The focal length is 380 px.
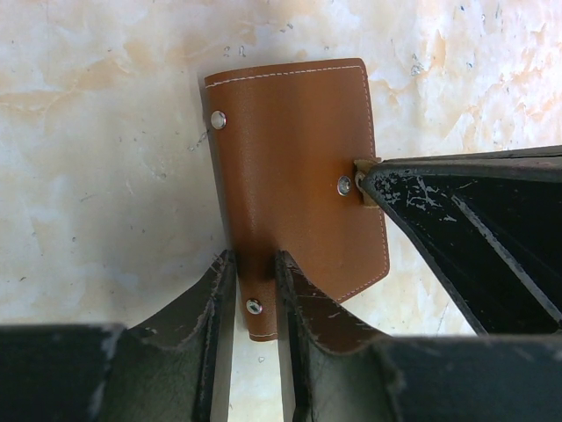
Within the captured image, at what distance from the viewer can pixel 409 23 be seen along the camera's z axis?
0.21m

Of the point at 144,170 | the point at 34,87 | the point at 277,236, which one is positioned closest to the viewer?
the point at 34,87

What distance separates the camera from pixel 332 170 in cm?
16.8

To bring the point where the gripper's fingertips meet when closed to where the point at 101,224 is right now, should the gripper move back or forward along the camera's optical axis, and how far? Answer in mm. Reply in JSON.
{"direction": "back", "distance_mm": 27}

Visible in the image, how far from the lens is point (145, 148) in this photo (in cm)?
12.9

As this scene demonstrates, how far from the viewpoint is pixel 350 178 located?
0.576 ft

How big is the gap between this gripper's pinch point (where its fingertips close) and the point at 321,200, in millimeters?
41

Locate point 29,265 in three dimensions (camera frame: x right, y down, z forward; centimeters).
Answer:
(-7.7, 1.7, 11.0)

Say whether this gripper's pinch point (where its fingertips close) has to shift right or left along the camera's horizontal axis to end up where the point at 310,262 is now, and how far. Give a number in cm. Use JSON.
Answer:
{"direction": "right", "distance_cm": 2.3}

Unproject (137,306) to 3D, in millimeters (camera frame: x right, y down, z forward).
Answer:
(-51, 34, 131)

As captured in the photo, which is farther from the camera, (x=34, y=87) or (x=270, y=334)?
(x=270, y=334)

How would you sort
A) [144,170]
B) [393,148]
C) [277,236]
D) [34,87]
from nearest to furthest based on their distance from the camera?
1. [34,87]
2. [144,170]
3. [277,236]
4. [393,148]

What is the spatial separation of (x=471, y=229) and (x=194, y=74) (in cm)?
11.1

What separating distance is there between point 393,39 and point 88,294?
7.49 inches

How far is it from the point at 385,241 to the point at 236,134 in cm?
9.8

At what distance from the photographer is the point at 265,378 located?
16.9 cm

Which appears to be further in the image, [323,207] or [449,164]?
[323,207]

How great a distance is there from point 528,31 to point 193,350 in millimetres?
341

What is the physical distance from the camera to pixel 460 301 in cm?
13.4

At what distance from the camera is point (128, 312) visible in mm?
130

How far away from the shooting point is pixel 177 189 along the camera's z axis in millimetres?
138

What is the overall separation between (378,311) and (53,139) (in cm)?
17.8

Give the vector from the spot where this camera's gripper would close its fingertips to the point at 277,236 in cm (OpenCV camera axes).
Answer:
(0.9, -0.9, 0.5)

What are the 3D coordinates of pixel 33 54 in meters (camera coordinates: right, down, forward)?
(-0.074, -0.047, 0.107)

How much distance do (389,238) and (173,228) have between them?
0.13 metres

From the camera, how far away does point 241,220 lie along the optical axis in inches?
5.76

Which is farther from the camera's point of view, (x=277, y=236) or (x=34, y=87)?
(x=277, y=236)
